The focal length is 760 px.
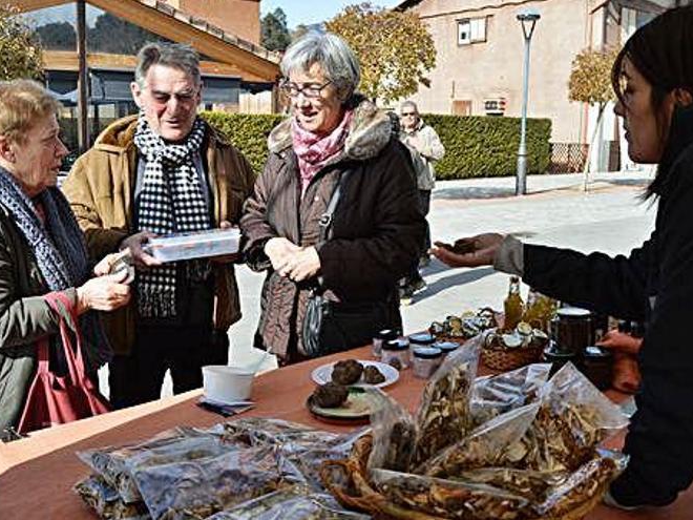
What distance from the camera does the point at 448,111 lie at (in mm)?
28934

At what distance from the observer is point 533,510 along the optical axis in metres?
1.02

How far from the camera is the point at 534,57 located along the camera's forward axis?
25.9 m

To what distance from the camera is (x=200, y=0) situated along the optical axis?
19.8 metres

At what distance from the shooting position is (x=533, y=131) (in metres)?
22.5

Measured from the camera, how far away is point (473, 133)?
20.9 meters

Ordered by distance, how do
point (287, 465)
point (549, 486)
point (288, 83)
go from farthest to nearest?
point (288, 83) > point (287, 465) > point (549, 486)

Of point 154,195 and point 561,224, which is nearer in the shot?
point 154,195

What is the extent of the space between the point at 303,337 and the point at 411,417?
4.39ft

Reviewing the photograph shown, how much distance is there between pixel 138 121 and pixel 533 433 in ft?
6.50

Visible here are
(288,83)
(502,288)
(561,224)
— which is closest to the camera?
(288,83)

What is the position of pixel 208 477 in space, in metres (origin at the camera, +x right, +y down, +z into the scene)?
(-0.23, 0.36, 1.26)

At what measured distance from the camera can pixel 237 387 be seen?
1.92m

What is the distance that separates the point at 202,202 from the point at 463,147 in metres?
18.7

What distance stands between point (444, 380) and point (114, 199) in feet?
5.57

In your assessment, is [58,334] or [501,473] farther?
[58,334]

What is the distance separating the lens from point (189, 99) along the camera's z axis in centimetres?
263

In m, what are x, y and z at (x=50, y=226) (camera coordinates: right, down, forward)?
(-0.88, -0.10, 2.29)

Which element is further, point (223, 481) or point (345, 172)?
point (345, 172)

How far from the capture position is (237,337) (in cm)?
576

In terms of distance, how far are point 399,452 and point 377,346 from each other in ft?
3.67

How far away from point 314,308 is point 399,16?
13.3 metres

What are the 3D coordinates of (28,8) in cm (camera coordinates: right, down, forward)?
(-387, -306, 940)
